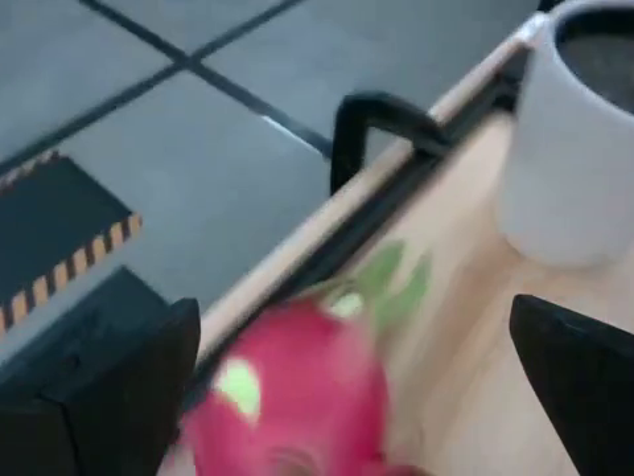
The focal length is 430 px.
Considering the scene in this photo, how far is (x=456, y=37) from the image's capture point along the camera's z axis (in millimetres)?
1961

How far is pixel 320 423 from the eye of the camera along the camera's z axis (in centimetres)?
17.3

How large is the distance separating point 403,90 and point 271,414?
1748 mm

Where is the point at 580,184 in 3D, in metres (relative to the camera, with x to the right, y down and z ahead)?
(0.144, -0.029, 0.233)

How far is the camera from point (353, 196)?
327mm

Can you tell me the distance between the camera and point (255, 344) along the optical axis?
0.197 m

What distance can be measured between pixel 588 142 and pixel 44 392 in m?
0.243

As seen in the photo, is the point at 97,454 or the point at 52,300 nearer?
the point at 97,454

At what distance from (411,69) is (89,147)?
1.315 metres

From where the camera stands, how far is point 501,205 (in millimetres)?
314

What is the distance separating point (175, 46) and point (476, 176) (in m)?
1.878

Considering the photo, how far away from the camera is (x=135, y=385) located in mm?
77

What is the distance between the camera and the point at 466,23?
6.648 feet

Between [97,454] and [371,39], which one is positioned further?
[371,39]

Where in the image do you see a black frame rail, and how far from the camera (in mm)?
(385, 119), 358 mm

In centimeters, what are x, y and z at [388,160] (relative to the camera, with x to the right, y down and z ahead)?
(6.0, -6.4, 35.6)

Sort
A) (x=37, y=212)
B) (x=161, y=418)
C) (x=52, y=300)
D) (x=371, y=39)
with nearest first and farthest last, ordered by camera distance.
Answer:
(x=161, y=418) < (x=52, y=300) < (x=37, y=212) < (x=371, y=39)

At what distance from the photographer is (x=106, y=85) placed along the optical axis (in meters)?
1.713

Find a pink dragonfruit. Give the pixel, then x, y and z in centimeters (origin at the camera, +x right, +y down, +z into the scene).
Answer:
[284,389], at (-1.4, 6.4, 18.1)
